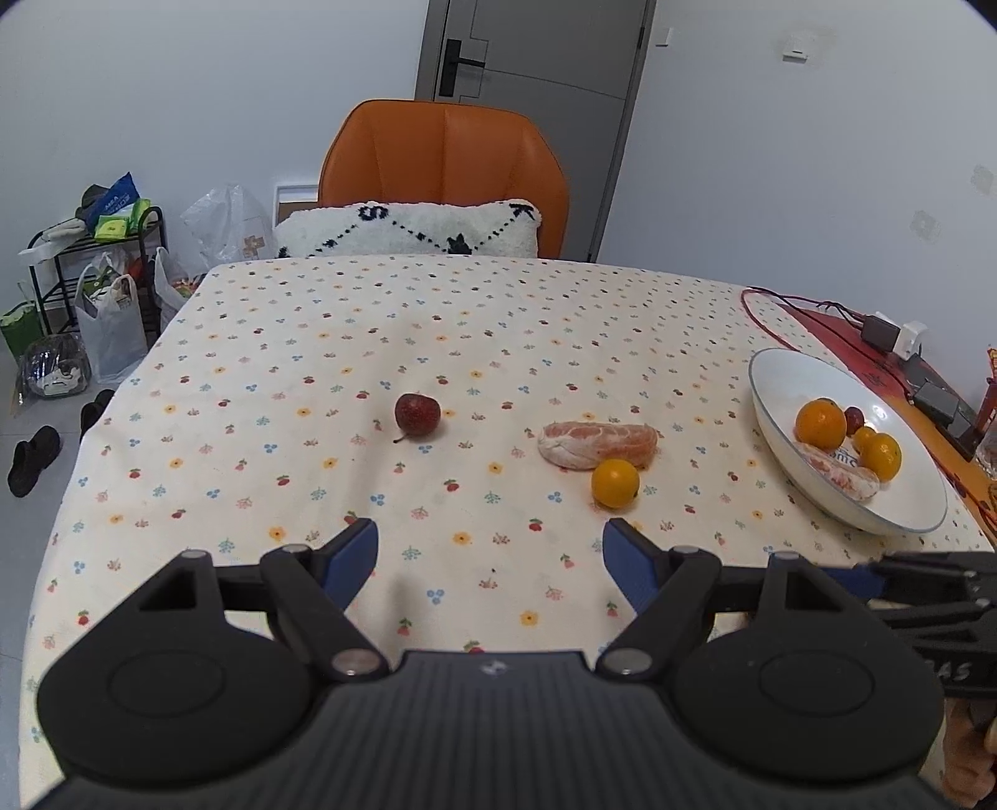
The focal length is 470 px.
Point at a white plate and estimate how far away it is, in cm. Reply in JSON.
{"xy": [804, 381], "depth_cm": 35.0}
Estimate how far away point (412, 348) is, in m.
0.33
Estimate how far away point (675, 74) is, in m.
1.30
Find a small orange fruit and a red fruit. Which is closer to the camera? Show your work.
Small orange fruit: pixel (863, 434), depth: about 30.0 cm
Red fruit: pixel (417, 414), depth: about 24.6 cm
Depths: 24.6 < 30.0
Closer: red fruit
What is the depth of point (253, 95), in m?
1.23
